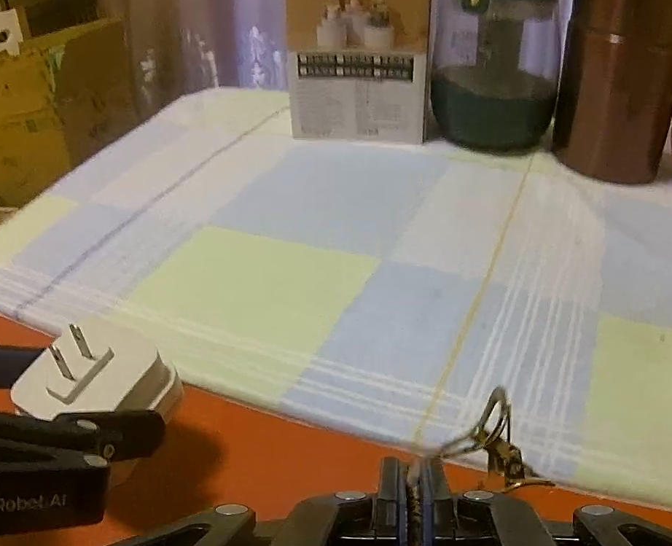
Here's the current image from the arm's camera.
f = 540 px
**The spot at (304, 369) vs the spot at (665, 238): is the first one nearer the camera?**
Yes

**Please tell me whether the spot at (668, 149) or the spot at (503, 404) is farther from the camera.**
The spot at (668, 149)

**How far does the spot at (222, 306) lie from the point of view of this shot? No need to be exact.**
0.33 metres

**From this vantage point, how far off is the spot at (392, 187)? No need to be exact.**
0.45 metres

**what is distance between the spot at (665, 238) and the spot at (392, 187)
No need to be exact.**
0.22 metres

